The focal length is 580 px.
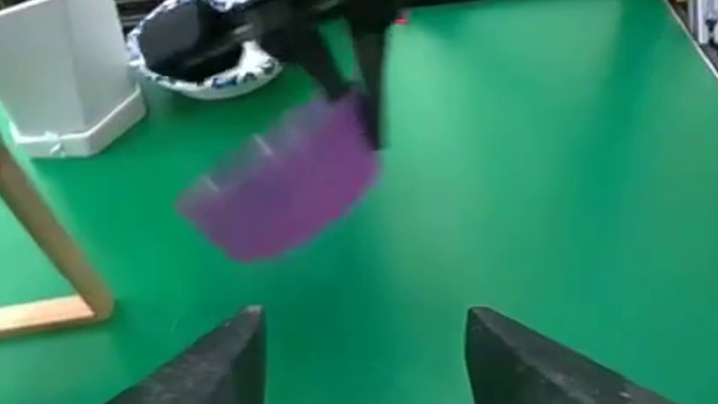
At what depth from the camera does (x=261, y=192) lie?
0.922 ft

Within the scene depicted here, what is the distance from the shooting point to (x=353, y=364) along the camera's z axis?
0.346m

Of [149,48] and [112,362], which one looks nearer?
[149,48]

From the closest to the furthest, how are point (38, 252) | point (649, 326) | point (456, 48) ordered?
point (649, 326) < point (38, 252) < point (456, 48)

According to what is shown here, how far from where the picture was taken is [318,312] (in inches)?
14.67

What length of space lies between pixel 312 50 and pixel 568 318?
8.66 inches

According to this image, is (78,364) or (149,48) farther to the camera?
(78,364)

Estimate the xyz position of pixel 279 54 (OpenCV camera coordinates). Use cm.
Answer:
(-4.1, -7.6, 29.6)

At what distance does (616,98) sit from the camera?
0.492 meters

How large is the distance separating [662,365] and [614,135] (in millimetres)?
196

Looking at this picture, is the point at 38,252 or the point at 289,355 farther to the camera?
the point at 38,252

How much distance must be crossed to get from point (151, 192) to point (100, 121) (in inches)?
3.60

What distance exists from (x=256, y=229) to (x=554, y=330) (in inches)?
7.52

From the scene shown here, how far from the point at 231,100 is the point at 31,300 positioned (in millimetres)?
248

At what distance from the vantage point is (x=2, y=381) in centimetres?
35.6

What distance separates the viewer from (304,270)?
39.7 centimetres

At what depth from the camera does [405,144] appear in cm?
47.6

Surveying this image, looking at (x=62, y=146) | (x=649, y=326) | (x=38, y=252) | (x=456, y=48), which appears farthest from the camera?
(x=456, y=48)

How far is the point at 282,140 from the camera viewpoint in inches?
11.21

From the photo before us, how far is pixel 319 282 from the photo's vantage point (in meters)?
0.389

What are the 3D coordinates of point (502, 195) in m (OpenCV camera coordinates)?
(0.103, -0.004, 0.428)

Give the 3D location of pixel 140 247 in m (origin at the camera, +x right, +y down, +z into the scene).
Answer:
(-0.166, 0.034, 0.425)

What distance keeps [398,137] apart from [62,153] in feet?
0.979
